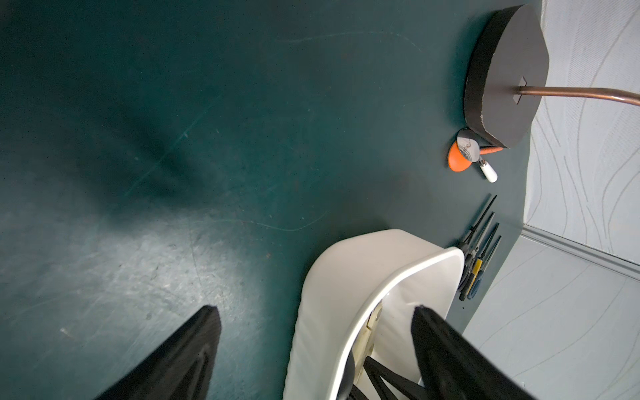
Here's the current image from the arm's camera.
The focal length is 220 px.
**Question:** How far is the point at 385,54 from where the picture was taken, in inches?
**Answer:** I'd estimate 6.3 in.

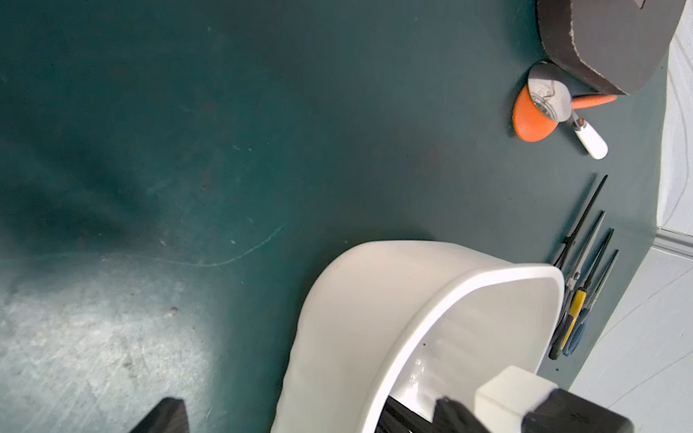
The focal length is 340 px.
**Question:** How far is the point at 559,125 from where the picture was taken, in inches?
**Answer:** I'd estimate 11.3 in.

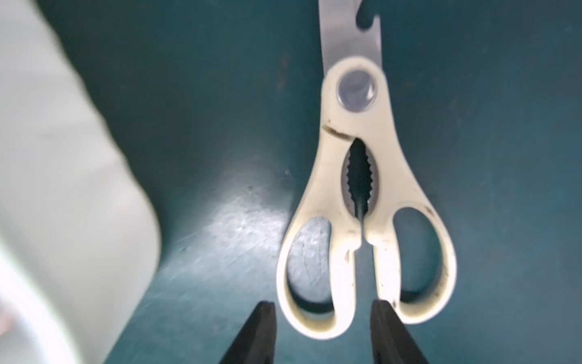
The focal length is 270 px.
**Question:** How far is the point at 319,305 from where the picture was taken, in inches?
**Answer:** I'd estimate 5.8 in.

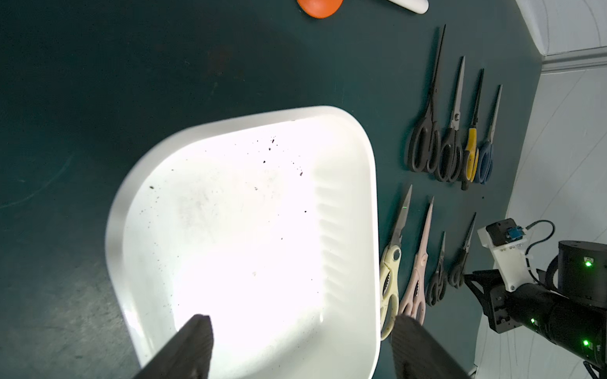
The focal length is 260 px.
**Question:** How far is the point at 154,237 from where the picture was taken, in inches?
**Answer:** I'd estimate 6.5 in.

